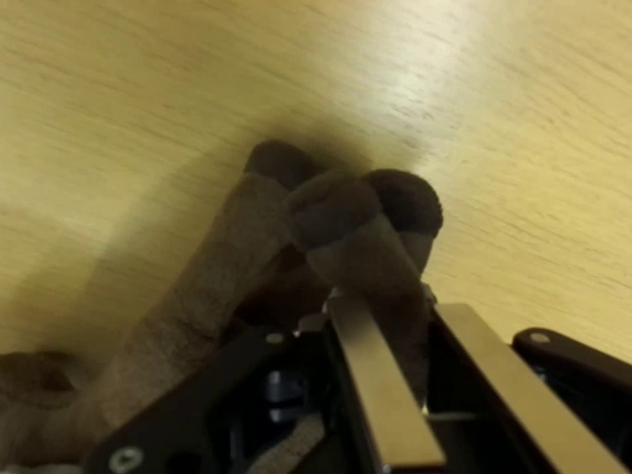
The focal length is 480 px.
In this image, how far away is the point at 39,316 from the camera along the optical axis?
0.212m

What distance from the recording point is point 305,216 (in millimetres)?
127

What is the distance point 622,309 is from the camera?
237 mm

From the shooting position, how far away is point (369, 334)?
0.116 m

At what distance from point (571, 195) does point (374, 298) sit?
12.2 centimetres

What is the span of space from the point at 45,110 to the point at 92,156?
2.2 cm

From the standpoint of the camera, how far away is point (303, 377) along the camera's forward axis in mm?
116

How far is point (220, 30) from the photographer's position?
16.6 centimetres

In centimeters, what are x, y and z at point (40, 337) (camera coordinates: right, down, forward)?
(-12.7, 4.6, 21.6)

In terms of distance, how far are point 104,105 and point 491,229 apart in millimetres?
163

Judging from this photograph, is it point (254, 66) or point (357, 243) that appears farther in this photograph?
point (254, 66)

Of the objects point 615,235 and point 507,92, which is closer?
point 507,92

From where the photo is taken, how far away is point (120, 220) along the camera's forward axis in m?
0.193

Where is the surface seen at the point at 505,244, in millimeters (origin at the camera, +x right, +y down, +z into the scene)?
(82, 3, 215)

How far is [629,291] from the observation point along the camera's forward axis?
0.232m

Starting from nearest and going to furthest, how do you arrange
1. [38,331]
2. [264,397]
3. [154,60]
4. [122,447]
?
[122,447], [264,397], [154,60], [38,331]

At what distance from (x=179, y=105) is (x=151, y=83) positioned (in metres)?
0.012

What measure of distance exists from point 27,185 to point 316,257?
0.129m

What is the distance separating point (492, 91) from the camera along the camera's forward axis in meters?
0.184

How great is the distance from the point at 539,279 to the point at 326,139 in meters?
0.119

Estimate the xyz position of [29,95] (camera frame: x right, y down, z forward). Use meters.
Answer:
(-0.104, -0.051, 0.169)

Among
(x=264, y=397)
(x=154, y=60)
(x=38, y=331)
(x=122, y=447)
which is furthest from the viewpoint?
(x=38, y=331)

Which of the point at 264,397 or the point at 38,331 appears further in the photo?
the point at 38,331
